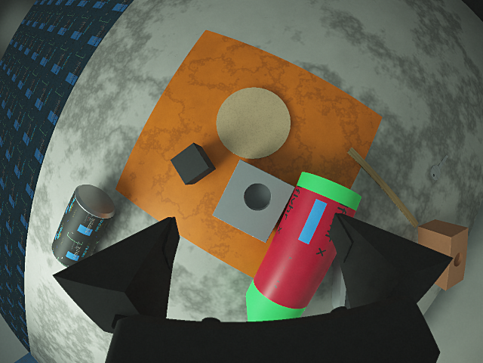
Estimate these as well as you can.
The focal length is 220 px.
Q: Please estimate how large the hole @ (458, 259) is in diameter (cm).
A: 2 cm
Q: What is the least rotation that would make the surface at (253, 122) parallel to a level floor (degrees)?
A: 0 degrees
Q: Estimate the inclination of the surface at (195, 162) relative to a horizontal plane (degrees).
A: 0 degrees
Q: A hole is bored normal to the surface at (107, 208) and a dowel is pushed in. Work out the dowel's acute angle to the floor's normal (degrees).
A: 90 degrees
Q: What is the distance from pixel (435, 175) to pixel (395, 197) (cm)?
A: 9 cm
